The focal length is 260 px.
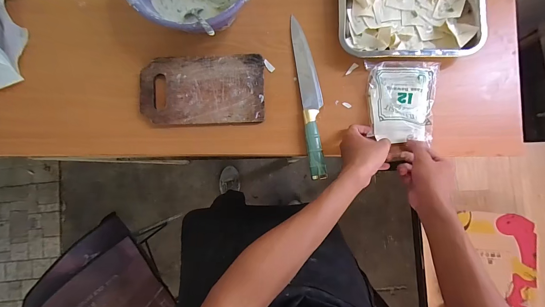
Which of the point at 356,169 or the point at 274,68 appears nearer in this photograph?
the point at 356,169

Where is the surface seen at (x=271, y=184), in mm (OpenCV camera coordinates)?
(-5, 163, 1358)

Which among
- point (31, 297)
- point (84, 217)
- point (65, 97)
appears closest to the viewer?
point (65, 97)

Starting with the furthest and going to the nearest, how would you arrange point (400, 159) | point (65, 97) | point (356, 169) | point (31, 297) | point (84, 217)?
point (84, 217) > point (31, 297) > point (65, 97) > point (400, 159) > point (356, 169)

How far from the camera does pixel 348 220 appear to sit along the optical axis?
1.402m

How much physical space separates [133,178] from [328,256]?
1.319m

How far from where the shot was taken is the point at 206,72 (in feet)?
1.630

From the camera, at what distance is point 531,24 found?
1.021 m

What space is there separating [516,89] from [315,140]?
1.279 ft

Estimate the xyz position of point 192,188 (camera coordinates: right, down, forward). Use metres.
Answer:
(-0.409, 0.181, 1.318)

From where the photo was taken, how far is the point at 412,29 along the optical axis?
1.617 ft

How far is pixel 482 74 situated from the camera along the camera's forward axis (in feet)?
1.586

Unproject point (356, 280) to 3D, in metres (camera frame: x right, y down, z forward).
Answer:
(0.140, 0.210, 0.426)

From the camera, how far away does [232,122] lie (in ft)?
1.601

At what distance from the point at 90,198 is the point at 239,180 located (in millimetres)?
817

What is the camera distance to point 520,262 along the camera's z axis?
1.875 ft

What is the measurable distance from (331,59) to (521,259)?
615 millimetres

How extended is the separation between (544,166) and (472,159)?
172 mm

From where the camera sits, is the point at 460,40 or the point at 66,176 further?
the point at 66,176

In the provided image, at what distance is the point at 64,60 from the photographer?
1.801 feet

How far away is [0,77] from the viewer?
524 mm

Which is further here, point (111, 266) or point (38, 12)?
point (111, 266)

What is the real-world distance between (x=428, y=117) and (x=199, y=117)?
42.7cm
